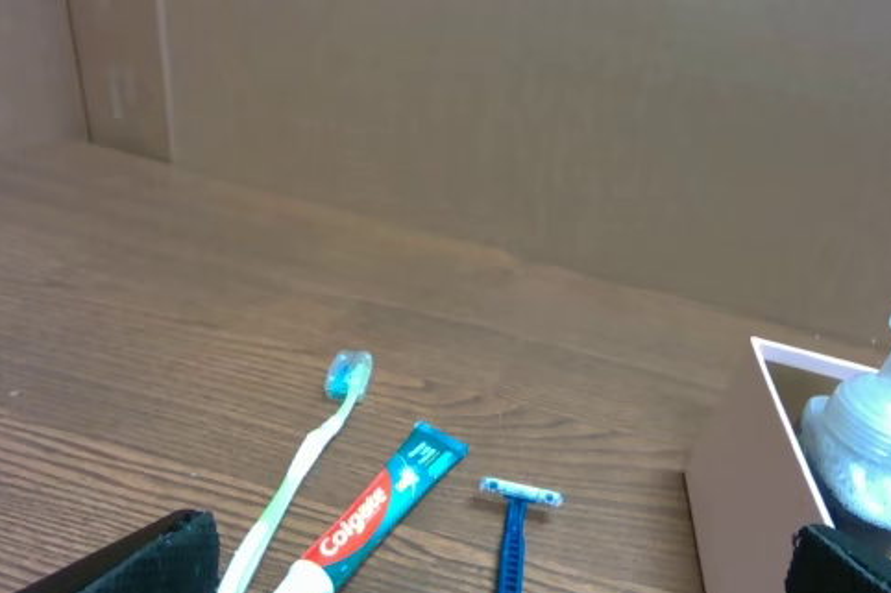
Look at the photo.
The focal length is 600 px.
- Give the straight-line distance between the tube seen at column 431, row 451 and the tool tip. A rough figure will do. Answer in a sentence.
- The distance from the fingertips to the tube is 248 millimetres.
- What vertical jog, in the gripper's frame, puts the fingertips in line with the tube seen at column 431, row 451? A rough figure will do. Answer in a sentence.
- The TCP, moving up or down in the tool frame to center on the tube seen at column 431, row 451, needs to go 136 millimetres down.
